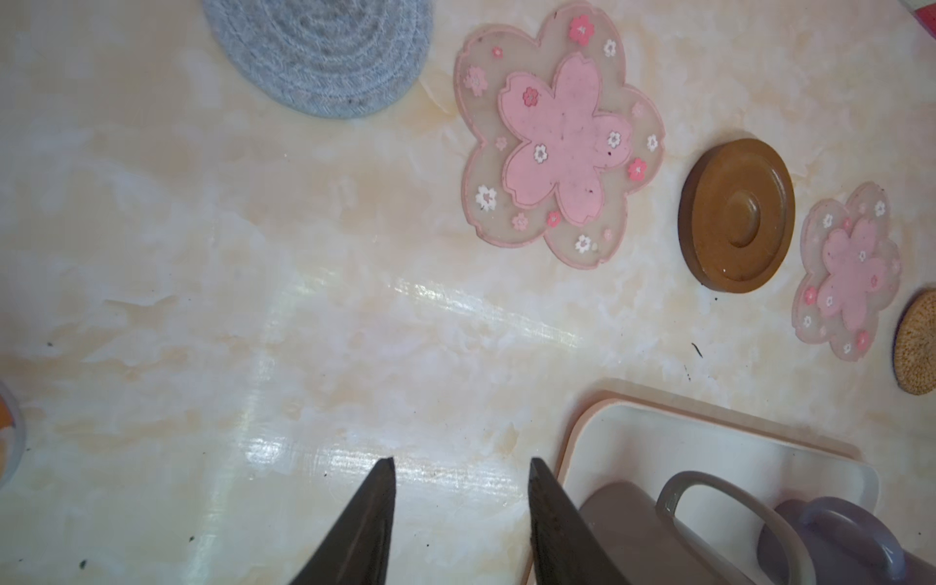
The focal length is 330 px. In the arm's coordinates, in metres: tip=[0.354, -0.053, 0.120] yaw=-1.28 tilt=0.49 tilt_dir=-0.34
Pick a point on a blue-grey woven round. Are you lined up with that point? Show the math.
Blue-grey woven round: pixel (333, 57)
Where the gripper would land: (409, 362)
Gap right in the picture ≈ -0.038 m
Gap up in the picture ≈ 0.153 m
Picture right, in the arm's axes = (cos(yaw), sin(yaw)) = (cos(-1.28), sin(-1.28)) = (0.287, -0.958)
Picture up, in the arm's axes = (-sin(yaw), cos(yaw)) = (0.958, 0.287)
Move = gap right · picture right + gap up · picture up = -0.038 · (0.287, -0.958) + 0.153 · (0.958, 0.287) = (0.136, 0.080) m
Target = tip + move = (0.354, -0.053) + (0.136, 0.080) = (0.490, 0.027) m
Length of the move = √(0.136² + 0.080²) = 0.158 m
Lined up (within 0.02 m)? 0.158 ≥ 0.02, so no
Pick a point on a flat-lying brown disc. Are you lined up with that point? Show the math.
Flat-lying brown disc: pixel (736, 205)
Where the gripper would land: (409, 362)
Gap right in the picture ≈ 0.252 m
Gap up in the picture ≈ 0.096 m
Picture right, in the arm's axes = (cos(yaw), sin(yaw)) = (cos(-1.28), sin(-1.28)) = (0.287, -0.958)
Picture up, in the arm's axes = (-sin(yaw), cos(yaw)) = (0.958, 0.287)
Move = gap right · picture right + gap up · picture up = 0.252 · (0.287, -0.958) + 0.096 · (0.958, 0.287) = (0.164, -0.214) m
Target = tip + move = (0.354, -0.053) + (0.164, -0.214) = (0.518, -0.267) m
Length of the move = √(0.164² + (-0.214)²) = 0.270 m
Lined up (within 0.02 m)? 0.270 ≥ 0.02, so no
